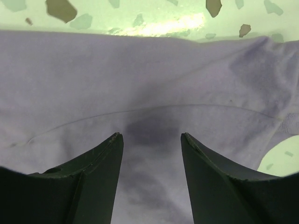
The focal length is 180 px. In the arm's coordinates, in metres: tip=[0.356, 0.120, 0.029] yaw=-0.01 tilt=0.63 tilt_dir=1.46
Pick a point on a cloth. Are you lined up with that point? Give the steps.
Cloth: at (140, 84)
Going straight down, the gripper lands at: (150, 130)
Offset right in the image ≈ -0.007 m
Offset up in the image ≈ 0.041 m
Image right, in the arm's axes = (cos(yaw), sin(yaw)) = (cos(-0.01), sin(-0.01)) = (1.000, -0.010)
Image up, in the arm's axes = (-sin(yaw), cos(yaw)) = (0.010, 1.000)
Move = offset right * image right + offset up * image up = -0.007 * (1.000, -0.010) + 0.041 * (0.010, 1.000) = (-0.007, 0.041) m
Target = tip + move = (0.356, 0.120) + (-0.007, 0.041) = (0.349, 0.161) m
Distance to move = sqrt((-0.007)^2 + 0.041^2) = 0.042 m
Lined up (within 0.02 m)? 0.042 >= 0.02, so no
